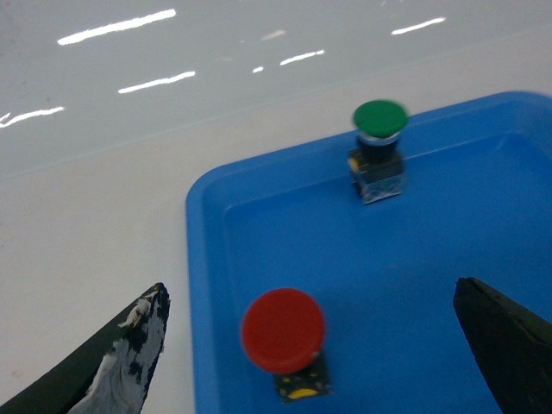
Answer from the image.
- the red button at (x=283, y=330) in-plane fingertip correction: Left: 0.008 m, down: 0.063 m.
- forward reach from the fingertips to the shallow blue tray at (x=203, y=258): 0.133 m.
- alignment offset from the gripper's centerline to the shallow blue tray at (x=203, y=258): Left: 0.067 m, down: 0.089 m.
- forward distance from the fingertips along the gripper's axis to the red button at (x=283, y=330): 0.042 m.
